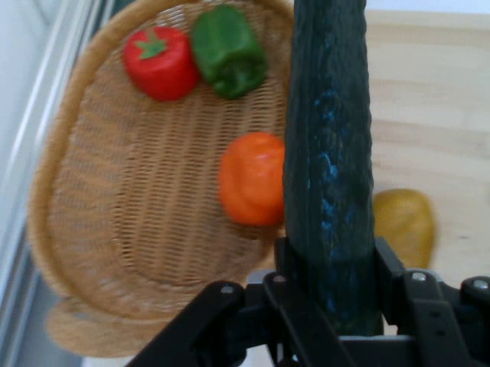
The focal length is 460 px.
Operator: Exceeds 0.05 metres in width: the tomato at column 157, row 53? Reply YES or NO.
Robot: YES
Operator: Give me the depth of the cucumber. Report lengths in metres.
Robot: 0.154
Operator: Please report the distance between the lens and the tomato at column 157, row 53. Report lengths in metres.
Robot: 0.473
